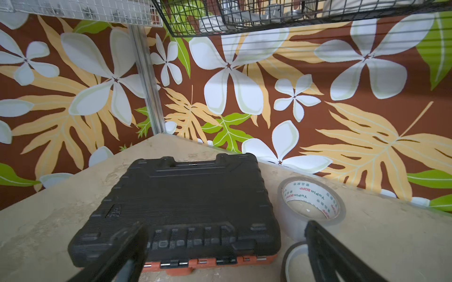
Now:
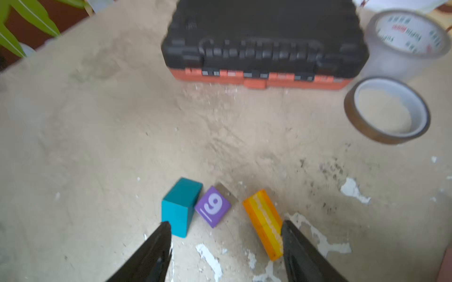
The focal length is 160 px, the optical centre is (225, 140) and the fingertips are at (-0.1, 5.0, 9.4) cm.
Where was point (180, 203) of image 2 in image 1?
out of view
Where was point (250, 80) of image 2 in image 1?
[171, 269]
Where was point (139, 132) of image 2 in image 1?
out of view
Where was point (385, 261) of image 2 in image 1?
out of view
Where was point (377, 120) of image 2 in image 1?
out of view
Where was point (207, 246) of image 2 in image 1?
out of view
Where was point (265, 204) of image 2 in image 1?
out of view
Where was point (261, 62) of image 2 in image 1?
[176, 251]
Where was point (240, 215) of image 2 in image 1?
out of view
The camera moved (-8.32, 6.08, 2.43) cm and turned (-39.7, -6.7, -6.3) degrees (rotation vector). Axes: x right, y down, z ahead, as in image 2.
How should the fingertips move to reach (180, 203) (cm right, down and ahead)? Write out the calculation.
In image 1: out of view, so can't triangulate
Depth: about 16.3 cm
Right of the camera: about -4.6 cm
Down from the camera: about 6.1 cm
Offset = (right, down, depth) - fingertips = (-4.6, 6.1, 16.3) - (-0.1, 5.0, 9.4) = (-4.5, 1.1, 6.9) cm
Would the fingertips close on that exact spot? no
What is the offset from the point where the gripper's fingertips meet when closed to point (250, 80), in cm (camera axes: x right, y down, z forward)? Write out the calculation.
In image 1: (171, 269)
Lens distortion: small
With the camera's turn undone = (171, 269) rotated by (39.7, 6.7, 6.3) degrees = (196, 133)
Disparity in x = 196 - 250 = -54 px
Pixels from centre = 196 - 225 = -29 px
Depth = (focal length * move right - pixels from centre * move ahead) / disparity = (160 * (-8.32) - (-29) * 2.43) / (-54) = (-1331.2 - (-70.47)) / (-54) = -1260.73 / (-54) = 23.3 cm
Right of the camera: about 3.7 cm
Down from the camera: about -8.2 cm
Offset = (right, down, depth) - fingertips = (3.7, -8.2, 23.3) - (-0.1, 5.0, 9.4) = (3.8, -13.2, 13.9) cm
Would the fingertips close on that exact spot? no
